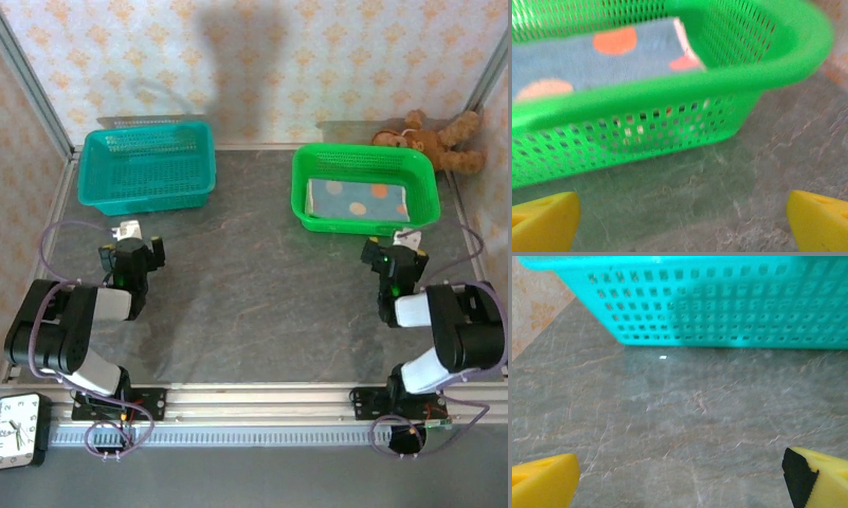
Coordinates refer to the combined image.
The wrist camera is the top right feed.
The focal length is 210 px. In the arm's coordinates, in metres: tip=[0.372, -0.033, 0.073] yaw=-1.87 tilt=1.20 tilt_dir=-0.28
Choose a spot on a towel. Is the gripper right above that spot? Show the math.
Towel: at (607, 58)
Where the gripper would land: (687, 235)
Gap right in the image ≈ -0.069 m
Gap up in the image ≈ 0.136 m
Image right, in the arm's axes = (cos(yaw), sin(yaw)) = (cos(-1.87), sin(-1.87)) = (-0.295, -0.956)
Image up, in the arm's axes = (-sin(yaw), cos(yaw)) = (0.956, -0.295)
Move = gap right · image right + gap up · image up = -0.069 · (-0.295, -0.956) + 0.136 · (0.956, -0.295) = (0.150, 0.026) m
Goal = tip + move = (0.372, -0.033) + (0.150, 0.026) = (0.522, -0.007) m
Distance to move = √(0.150² + 0.026²) = 0.152 m
Lined up (within 0.02 m)? 0.152 ≥ 0.02, so no
